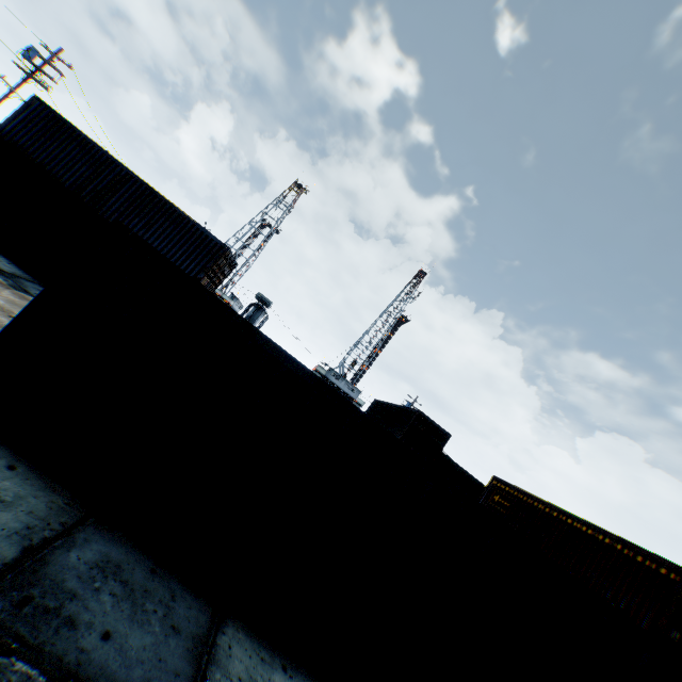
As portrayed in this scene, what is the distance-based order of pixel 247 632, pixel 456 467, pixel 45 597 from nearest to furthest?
pixel 45 597 → pixel 247 632 → pixel 456 467

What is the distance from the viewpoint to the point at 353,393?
5906 centimetres

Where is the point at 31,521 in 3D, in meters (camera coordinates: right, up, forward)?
(-3.18, -1.86, 3.51)

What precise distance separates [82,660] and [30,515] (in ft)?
5.31

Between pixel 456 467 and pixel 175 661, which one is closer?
pixel 175 661

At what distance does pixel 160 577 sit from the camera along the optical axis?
403 centimetres

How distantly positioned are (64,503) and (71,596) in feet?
4.14

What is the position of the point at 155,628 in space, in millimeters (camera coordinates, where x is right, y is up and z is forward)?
(-1857, -2869, 3406)

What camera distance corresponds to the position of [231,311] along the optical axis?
4.76 meters

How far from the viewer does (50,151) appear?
16906mm

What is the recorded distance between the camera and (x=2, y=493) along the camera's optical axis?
356cm

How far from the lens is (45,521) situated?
3.62 meters

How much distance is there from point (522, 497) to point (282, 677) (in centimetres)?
2113

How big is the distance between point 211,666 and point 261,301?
106ft

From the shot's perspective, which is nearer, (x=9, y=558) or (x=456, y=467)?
(x=9, y=558)

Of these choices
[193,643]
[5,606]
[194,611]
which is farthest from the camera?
[194,611]

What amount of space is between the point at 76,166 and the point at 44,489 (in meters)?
19.3

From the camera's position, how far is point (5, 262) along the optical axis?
11172 mm

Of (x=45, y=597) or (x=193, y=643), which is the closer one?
(x=45, y=597)

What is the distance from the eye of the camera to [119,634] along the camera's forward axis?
3111 millimetres

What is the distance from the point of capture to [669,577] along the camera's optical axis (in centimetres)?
1251

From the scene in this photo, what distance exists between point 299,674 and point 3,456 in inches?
174

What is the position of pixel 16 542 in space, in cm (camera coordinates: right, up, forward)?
(-305, -190, 320)
